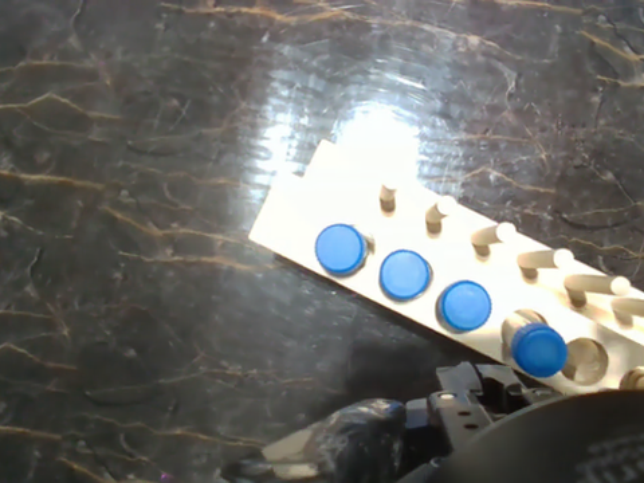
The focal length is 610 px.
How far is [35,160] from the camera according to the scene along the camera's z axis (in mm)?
368

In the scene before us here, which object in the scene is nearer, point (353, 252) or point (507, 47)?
point (353, 252)

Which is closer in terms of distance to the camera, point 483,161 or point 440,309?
point 440,309

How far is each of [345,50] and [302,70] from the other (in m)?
0.028

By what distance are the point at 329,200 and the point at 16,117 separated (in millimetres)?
211

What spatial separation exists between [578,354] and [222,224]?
20.6 cm

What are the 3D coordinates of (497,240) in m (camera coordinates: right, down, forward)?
(0.083, 0.000, 0.283)

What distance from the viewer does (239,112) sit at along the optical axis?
0.360 metres

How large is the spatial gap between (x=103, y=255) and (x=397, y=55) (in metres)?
0.207

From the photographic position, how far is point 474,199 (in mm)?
349

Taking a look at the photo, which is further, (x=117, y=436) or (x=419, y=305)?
(x=117, y=436)

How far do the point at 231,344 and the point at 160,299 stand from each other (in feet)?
0.159

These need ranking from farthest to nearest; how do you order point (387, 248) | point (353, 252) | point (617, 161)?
point (617, 161)
point (387, 248)
point (353, 252)

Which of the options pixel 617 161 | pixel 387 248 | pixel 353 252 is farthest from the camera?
pixel 617 161

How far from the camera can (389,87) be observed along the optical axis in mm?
354

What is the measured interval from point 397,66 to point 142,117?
151mm

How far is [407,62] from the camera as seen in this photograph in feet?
1.160

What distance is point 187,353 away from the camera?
0.359 meters

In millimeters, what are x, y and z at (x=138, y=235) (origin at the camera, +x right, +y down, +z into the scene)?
(-106, -3, 363)

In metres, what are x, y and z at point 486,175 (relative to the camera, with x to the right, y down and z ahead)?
(0.096, -0.039, 0.348)

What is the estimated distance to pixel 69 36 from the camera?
14.49 inches

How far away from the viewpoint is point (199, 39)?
36.3 centimetres

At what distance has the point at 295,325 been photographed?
35.5cm
